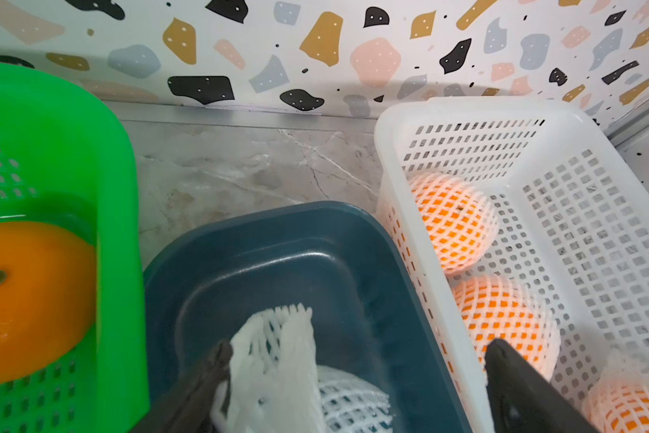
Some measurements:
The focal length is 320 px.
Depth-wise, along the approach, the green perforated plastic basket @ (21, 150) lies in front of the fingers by 10.9 cm.
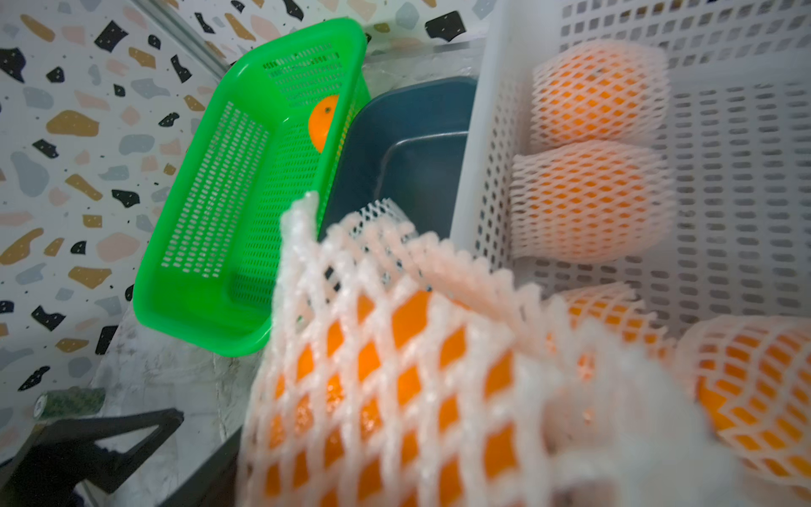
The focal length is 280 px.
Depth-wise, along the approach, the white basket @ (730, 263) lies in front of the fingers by 11.3 cm.
